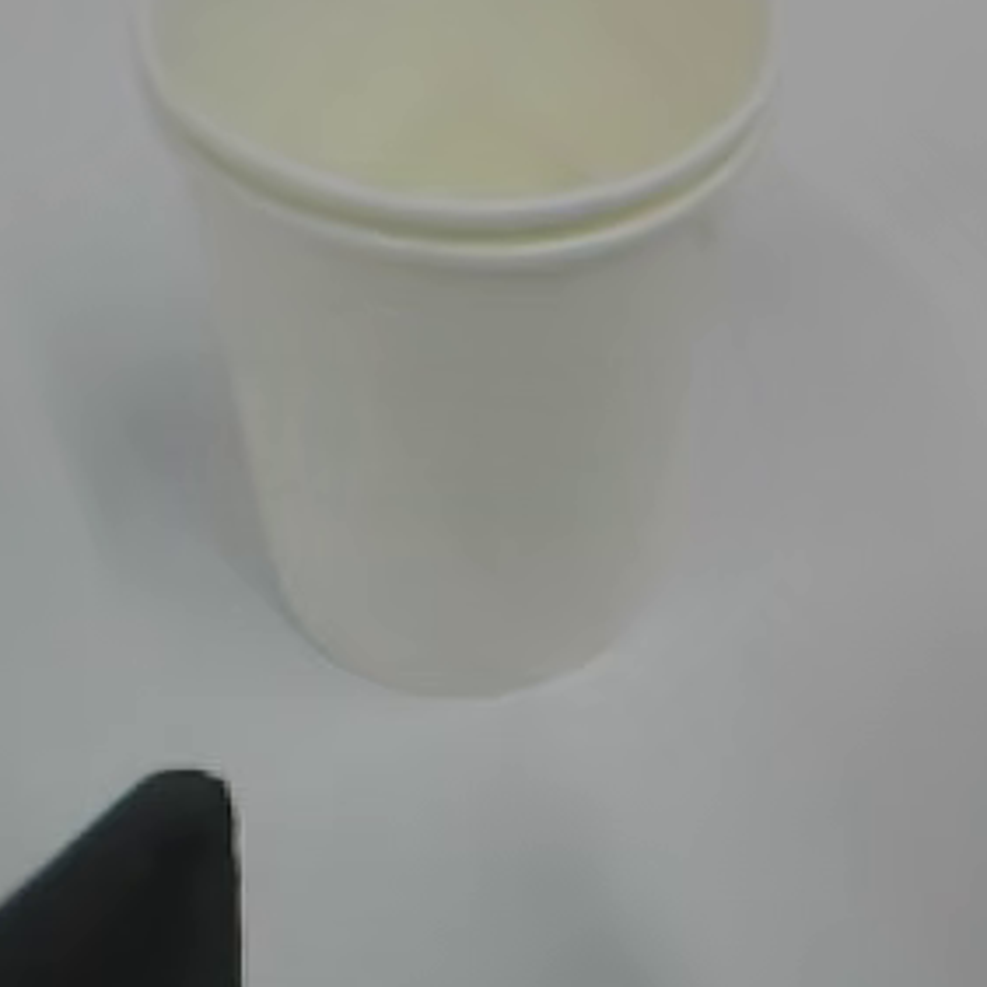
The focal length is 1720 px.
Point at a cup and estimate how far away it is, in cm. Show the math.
Position in the image: (460, 78)
Opposite edges: (221, 327), (721, 193)
Apparent size = sqrt((721 - 221)^2 + (327 - 193)^2) = 518 px
True size ≈ 5.6 cm
Depth = focal length * true size / apparent size = 1720 * 5.6 / 518 = 18.6 cm
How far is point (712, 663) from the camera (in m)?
0.224
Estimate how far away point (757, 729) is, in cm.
21.7
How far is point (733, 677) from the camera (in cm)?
22.3
